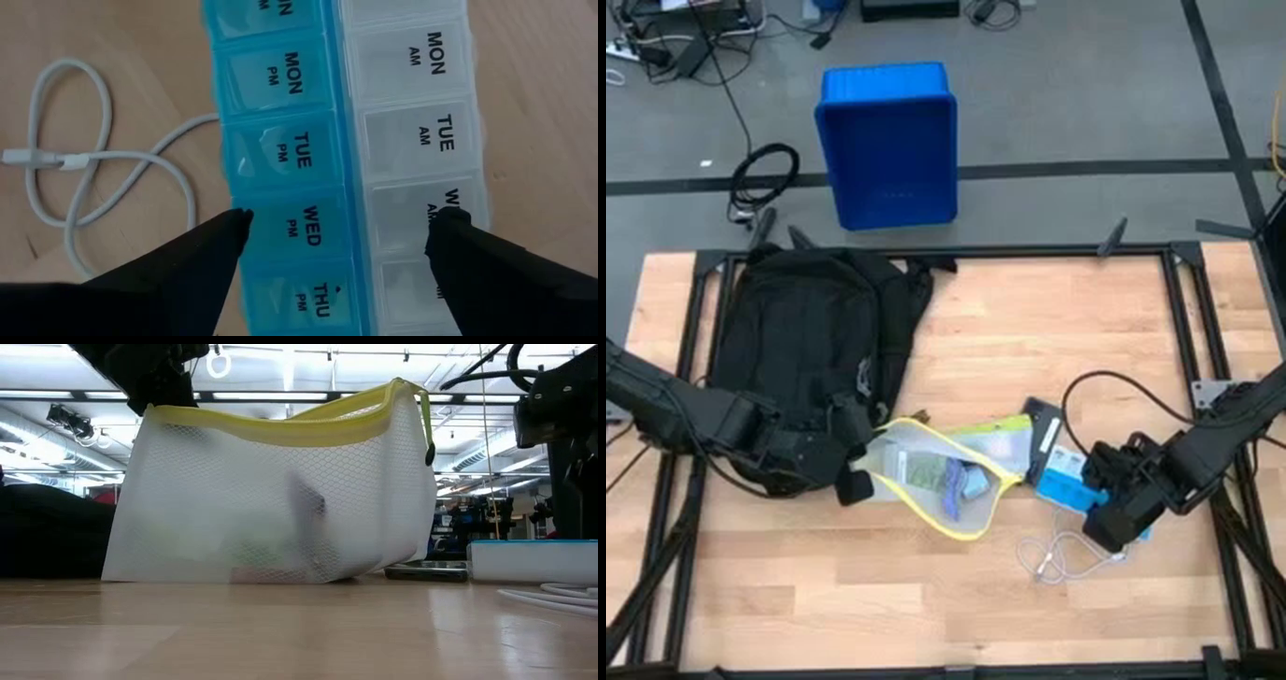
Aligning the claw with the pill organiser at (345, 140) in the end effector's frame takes 0.5 cm right and 2.9 cm up.
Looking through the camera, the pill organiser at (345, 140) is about 10.3 cm away.
